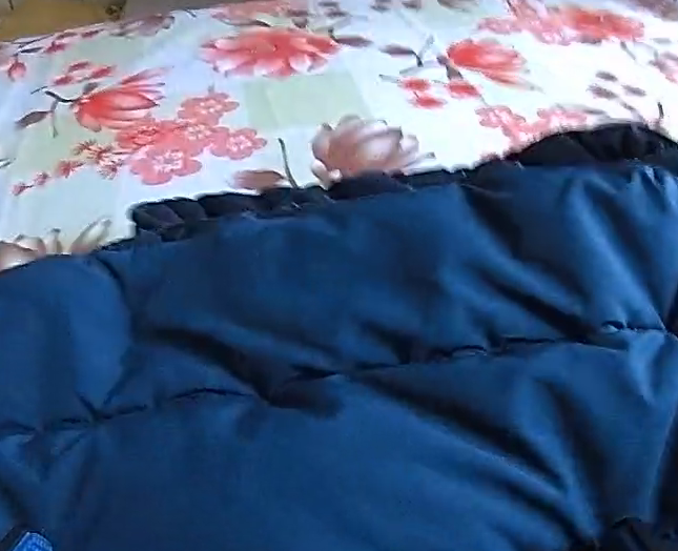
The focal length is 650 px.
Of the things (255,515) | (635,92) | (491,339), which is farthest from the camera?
(635,92)

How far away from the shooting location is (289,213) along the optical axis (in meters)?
0.156

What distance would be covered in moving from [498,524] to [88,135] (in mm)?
277

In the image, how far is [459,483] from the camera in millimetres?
104

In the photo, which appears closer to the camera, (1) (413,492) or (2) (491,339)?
(1) (413,492)

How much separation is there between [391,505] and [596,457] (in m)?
0.039

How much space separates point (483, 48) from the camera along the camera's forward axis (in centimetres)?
37.0

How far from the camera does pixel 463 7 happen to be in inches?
16.73

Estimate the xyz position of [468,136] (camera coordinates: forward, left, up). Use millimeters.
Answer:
(291, -59, 65)

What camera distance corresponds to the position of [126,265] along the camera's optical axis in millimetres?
152

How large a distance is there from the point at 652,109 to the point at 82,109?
309mm

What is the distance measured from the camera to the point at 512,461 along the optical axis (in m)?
0.106

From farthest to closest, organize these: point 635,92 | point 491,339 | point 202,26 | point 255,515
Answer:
point 202,26 > point 635,92 > point 491,339 > point 255,515

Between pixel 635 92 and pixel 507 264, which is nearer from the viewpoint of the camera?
pixel 507 264

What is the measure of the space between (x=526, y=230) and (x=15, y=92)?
0.337m

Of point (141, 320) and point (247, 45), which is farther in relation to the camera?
point (247, 45)

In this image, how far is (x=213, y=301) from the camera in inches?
5.42

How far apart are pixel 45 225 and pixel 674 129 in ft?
1.016

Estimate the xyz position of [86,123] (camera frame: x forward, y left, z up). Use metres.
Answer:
(0.313, 0.129, 0.081)

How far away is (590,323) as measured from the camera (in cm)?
12.5

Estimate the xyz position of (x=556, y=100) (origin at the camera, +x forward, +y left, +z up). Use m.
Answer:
(0.321, -0.114, 0.094)

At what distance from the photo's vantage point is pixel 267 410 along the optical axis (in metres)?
0.118

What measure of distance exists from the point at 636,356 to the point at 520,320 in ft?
0.081
